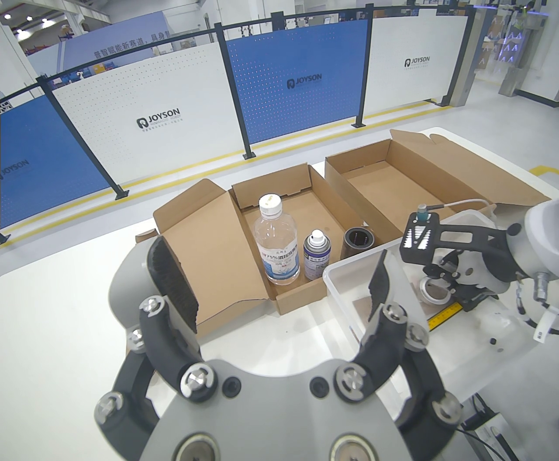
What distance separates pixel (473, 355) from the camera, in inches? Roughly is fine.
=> 11 inches
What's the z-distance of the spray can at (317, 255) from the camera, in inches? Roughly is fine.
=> 13 inches
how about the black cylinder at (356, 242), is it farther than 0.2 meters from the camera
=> yes
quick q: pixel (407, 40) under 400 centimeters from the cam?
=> yes
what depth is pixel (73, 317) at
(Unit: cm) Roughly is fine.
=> 41 centimeters
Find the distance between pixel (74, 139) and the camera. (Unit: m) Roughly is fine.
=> 1.78 meters
